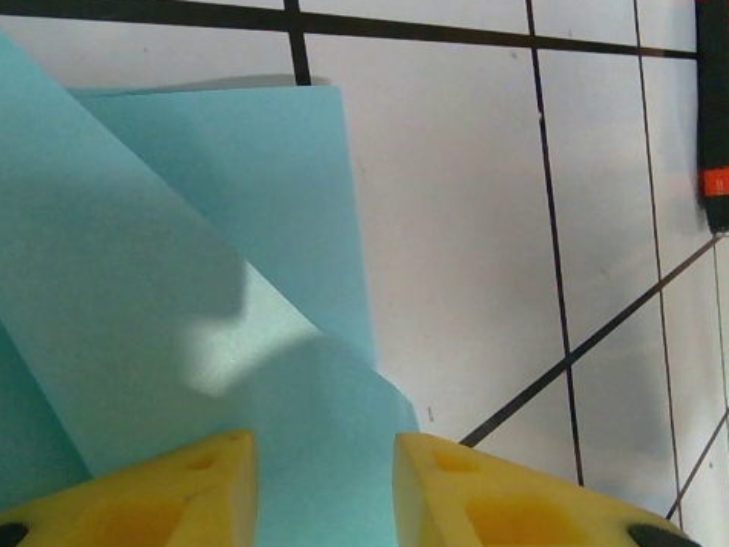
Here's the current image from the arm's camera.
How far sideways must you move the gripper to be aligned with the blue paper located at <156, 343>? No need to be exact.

For the blue paper located at <156, 343>: 1 in to the left.

